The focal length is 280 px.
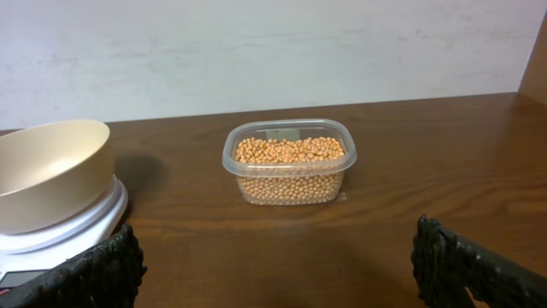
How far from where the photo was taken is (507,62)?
590mm

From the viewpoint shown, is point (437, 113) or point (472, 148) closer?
point (472, 148)

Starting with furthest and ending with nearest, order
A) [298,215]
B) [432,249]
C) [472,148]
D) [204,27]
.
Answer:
[204,27]
[472,148]
[298,215]
[432,249]

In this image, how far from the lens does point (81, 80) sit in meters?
0.570

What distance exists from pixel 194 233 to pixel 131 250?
9.64 inches

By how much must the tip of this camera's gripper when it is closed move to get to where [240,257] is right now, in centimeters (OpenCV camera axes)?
(-3.2, 7.5, 19.7)

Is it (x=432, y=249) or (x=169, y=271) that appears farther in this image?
(x=169, y=271)

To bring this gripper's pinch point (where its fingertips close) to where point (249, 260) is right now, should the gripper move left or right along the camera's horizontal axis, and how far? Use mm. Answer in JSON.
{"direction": "left", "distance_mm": 22}

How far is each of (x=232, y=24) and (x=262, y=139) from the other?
27.0 centimetres

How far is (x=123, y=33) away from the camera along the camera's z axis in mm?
528

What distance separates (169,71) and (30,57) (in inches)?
10.64

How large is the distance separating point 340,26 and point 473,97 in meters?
0.344

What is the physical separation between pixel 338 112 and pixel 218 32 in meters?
0.290

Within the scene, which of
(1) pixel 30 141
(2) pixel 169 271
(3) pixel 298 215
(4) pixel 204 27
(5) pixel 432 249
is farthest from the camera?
(4) pixel 204 27

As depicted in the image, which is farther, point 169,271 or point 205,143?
point 205,143

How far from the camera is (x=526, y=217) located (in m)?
0.308

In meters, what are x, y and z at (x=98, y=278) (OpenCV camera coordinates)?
(-0.048, 0.035, 0.076)

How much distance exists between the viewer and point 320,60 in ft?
1.872

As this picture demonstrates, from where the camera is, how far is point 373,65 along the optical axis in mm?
581

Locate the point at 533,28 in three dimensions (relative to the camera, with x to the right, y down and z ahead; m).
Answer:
(0.531, -0.250, 0.558)

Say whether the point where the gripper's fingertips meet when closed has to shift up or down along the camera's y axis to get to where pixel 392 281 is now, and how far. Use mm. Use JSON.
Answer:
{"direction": "down", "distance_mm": 84}

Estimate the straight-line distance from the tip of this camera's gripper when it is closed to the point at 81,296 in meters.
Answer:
0.054

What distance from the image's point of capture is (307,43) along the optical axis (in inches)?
21.76

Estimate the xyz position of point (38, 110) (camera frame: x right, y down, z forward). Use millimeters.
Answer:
(-506, -91, 599)

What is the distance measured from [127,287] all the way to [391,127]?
50.9 cm

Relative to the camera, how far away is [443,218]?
317mm

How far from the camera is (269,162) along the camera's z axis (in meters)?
0.349
